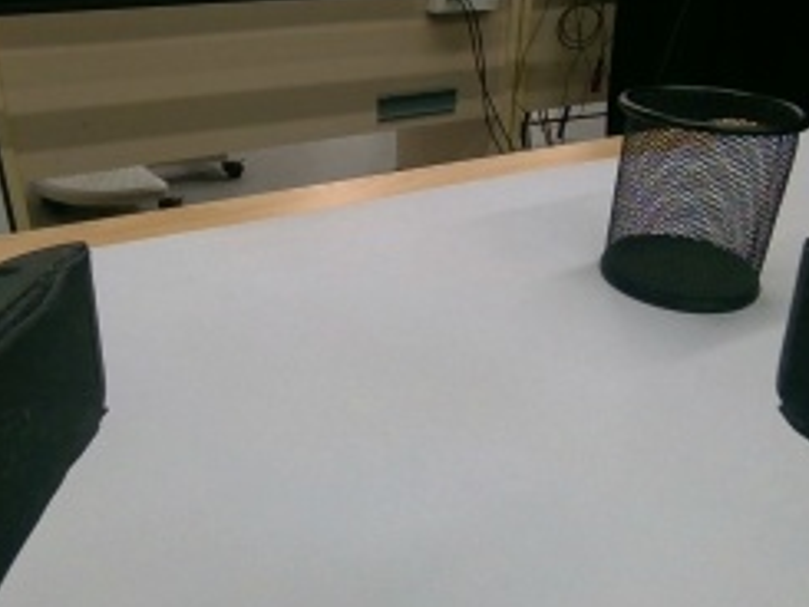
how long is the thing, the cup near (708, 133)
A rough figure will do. 12 centimetres
